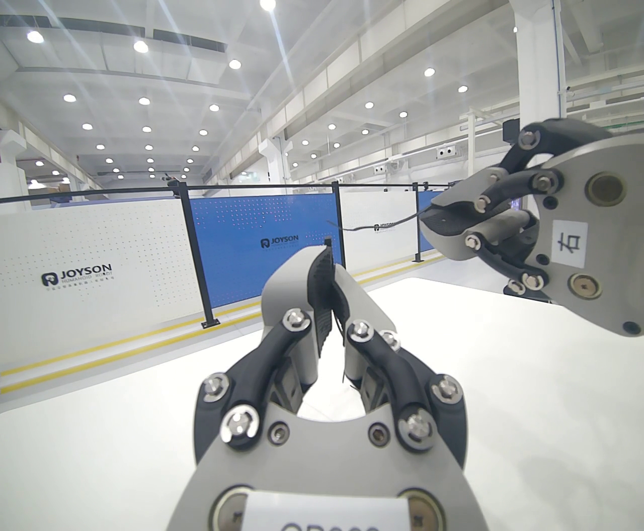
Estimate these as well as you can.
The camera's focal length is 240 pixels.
<question>Which one's further back, the spot at (x=173, y=232) or the spot at (x=301, y=25)?
A: the spot at (x=301, y=25) B: the spot at (x=173, y=232)</question>
<answer>A</answer>
<question>Tell me the distance from the viewpoint to the spot at (x=301, y=227).
A: 236 centimetres B: 356 centimetres C: 539 centimetres D: 156 centimetres</question>
<answer>A</answer>
<question>Find the depth of the spot at (x=334, y=242).
A: 534 centimetres B: 63 centimetres C: 128 centimetres D: 261 centimetres</question>
<answer>D</answer>
<question>How far do you reckon the spot at (x=301, y=25) is from the spot at (x=177, y=271)?
A: 602 centimetres B: 357 centimetres C: 1013 centimetres</question>
<answer>A</answer>
<question>For this image, determine the depth of the spot at (x=349, y=41).
A: 1194 centimetres B: 556 centimetres</question>
<answer>B</answer>
<question>What's the z-distance of the spot at (x=447, y=83) from the camera?
A: 621 centimetres B: 256 centimetres C: 398 centimetres</question>
<answer>A</answer>
<question>How far away does the spot at (x=177, y=271) sit from the point where this was shot?
A: 166 centimetres B: 113 centimetres C: 77 centimetres</question>
<answer>A</answer>
